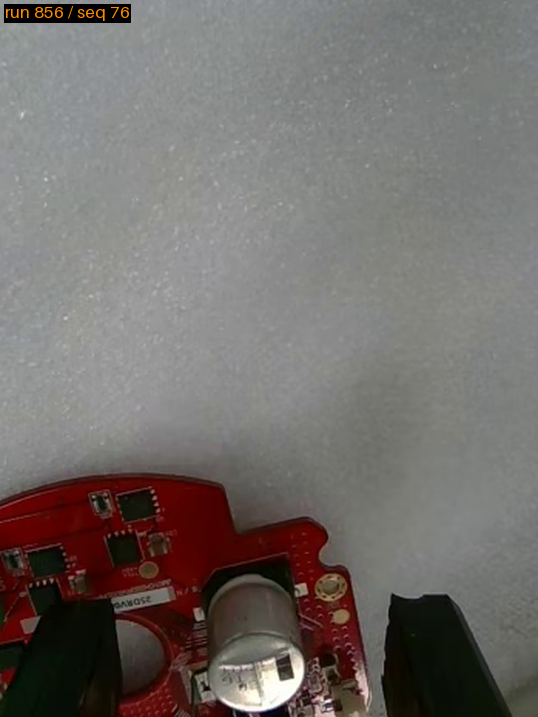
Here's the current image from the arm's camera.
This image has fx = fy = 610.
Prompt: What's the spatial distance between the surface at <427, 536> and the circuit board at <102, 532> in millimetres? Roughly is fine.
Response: approx. 64 millimetres

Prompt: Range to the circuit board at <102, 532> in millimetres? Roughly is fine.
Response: approx. 106 millimetres

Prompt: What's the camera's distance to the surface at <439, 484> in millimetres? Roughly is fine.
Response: approx. 119 millimetres

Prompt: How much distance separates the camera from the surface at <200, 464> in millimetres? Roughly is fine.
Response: approx. 108 millimetres

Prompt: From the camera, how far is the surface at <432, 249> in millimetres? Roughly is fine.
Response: approx. 100 millimetres

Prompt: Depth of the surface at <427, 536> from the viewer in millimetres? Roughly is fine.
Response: approx. 124 millimetres

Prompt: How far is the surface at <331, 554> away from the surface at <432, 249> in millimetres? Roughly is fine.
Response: approx. 62 millimetres

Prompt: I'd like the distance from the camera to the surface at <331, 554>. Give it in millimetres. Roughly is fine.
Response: approx. 121 millimetres

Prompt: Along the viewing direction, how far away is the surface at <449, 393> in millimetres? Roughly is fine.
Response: approx. 111 millimetres

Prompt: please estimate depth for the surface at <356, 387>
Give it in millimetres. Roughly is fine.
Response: approx. 108 millimetres

